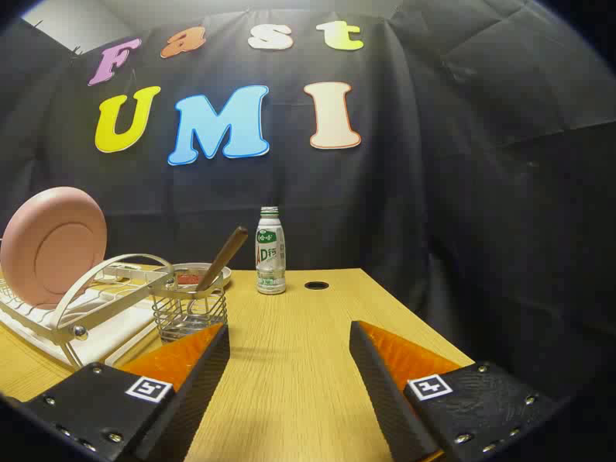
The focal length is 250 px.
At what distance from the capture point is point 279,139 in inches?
29.92

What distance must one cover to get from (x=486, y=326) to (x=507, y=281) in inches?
6.16

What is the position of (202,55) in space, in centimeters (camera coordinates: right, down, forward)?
(-42.7, -84.4, 74.5)

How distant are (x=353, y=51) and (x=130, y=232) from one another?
3.876ft

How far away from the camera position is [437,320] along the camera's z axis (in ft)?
2.165

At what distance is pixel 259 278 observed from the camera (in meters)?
0.512

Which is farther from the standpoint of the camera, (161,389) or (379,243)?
(379,243)

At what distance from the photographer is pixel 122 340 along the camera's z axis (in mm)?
213

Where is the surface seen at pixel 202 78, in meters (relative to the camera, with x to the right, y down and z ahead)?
(-0.395, -0.673, 0.746)

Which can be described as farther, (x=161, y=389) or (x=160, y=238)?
(x=160, y=238)

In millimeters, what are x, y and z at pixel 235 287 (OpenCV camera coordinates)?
(-164, 150, 547)

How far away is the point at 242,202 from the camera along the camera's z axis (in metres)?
0.750

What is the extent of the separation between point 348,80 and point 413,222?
63.7 centimetres

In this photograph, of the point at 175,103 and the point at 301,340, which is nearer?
the point at 301,340

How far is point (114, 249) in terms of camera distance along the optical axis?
70.6cm

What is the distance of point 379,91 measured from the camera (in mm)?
786

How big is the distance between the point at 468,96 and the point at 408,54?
0.416 meters

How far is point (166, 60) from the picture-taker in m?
0.728

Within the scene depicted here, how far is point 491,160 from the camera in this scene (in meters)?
0.521

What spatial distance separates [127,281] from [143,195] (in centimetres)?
39.4

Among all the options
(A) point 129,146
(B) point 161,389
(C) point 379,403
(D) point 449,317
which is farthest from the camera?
(A) point 129,146

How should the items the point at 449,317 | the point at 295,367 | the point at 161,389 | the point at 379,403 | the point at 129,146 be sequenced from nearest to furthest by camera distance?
the point at 161,389 < the point at 379,403 < the point at 295,367 < the point at 449,317 < the point at 129,146

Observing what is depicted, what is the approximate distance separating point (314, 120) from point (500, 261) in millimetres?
739
